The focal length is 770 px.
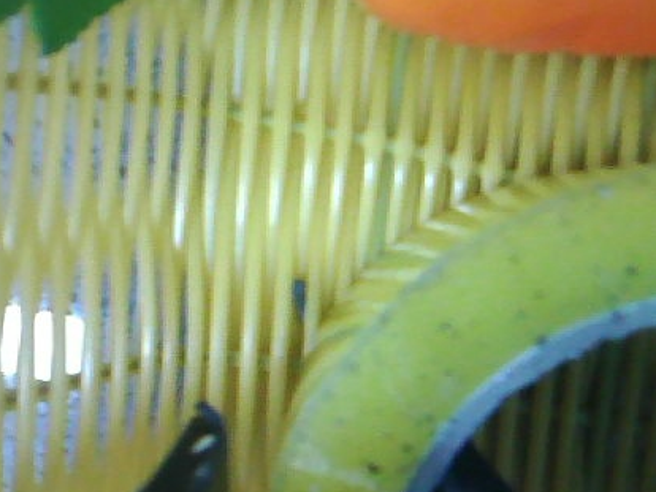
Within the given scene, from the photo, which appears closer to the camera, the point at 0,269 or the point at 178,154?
the point at 0,269

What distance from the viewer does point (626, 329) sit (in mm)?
92

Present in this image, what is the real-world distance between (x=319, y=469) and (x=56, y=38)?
0.072 metres

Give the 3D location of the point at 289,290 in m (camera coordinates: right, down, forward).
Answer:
(-0.007, 0.008, 0.142)

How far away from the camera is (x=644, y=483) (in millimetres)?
145

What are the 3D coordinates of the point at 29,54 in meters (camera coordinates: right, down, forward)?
(-0.043, -0.027, 0.110)

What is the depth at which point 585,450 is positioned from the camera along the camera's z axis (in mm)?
145

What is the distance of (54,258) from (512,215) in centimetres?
6.9

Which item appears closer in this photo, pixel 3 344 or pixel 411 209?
pixel 3 344

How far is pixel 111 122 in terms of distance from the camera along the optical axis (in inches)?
4.93

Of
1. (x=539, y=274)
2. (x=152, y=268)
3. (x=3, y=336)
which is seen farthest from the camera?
(x=152, y=268)

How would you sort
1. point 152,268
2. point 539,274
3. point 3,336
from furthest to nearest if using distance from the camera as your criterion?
point 152,268
point 3,336
point 539,274

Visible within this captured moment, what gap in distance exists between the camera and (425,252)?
4.99 inches

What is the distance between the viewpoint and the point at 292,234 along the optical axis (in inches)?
5.56

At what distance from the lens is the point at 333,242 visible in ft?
0.467

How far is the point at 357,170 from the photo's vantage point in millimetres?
142

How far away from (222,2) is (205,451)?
0.080m

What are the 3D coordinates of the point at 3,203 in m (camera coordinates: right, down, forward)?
(-0.047, -0.006, 0.111)

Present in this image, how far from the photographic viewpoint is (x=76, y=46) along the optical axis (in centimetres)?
11.8

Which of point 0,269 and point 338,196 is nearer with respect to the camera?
point 0,269

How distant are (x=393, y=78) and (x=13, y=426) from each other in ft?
0.287

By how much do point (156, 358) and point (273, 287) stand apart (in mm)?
24

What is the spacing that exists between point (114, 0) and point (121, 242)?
39 mm
